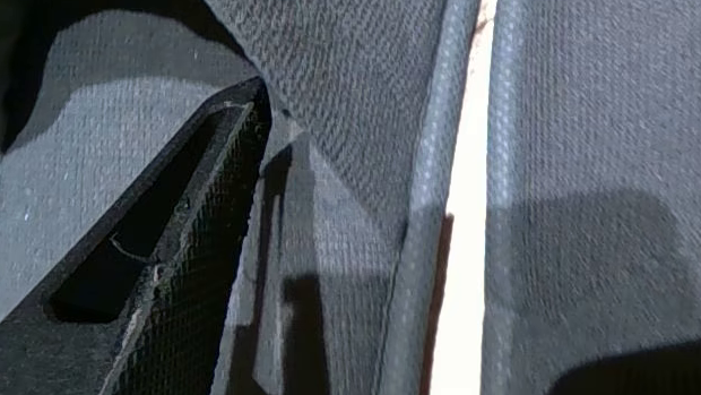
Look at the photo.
[request] Guess how far pixel x=2, y=45 is from the lens.
[reply] In this image, the depth of pixel x=2, y=45 is roughly 13.4 cm.
[request] Estimate the camera's range to pixel x=93, y=0.
[reply] The scene depth at pixel x=93, y=0 is 13.8 cm.
[request] Checking: how far is pixel x=680, y=16 from my camera right now?
[reply] Looking through the camera, pixel x=680, y=16 is about 11.6 cm away.
[request] Find the distance between pixel x=521, y=18 and pixel x=150, y=22.
[reply] Pixel x=521, y=18 and pixel x=150, y=22 sit about 6.7 cm from each other.
[request] Looking at this photo, what's the depth of pixel x=150, y=22?
[reply] In camera coordinates, pixel x=150, y=22 has a depth of 13.7 cm.
